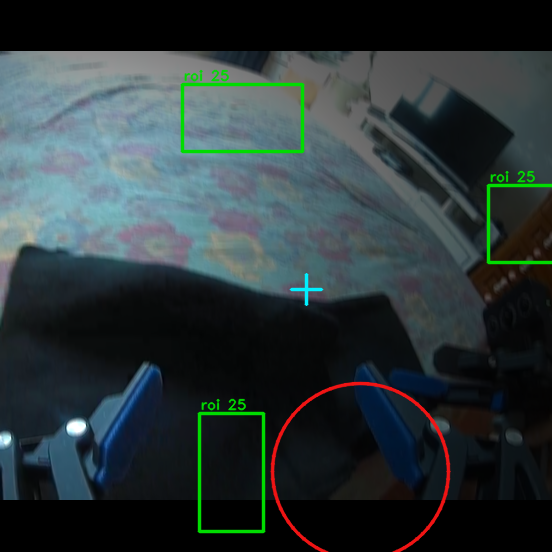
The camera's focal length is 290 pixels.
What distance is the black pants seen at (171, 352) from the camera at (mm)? 191 mm or so.
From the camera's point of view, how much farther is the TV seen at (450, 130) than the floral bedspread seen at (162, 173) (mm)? Around 1100 mm, I think.
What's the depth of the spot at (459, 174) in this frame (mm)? The camera is 1448 mm from the spot at (459, 174).
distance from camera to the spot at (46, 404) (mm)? Approximately 125 mm.
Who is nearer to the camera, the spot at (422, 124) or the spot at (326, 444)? The spot at (326, 444) sits closer.
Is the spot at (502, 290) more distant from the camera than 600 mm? Yes.
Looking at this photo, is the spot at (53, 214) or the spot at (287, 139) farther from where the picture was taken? The spot at (287, 139) lies farther out.
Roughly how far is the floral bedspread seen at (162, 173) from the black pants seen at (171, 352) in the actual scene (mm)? I get 270 mm.
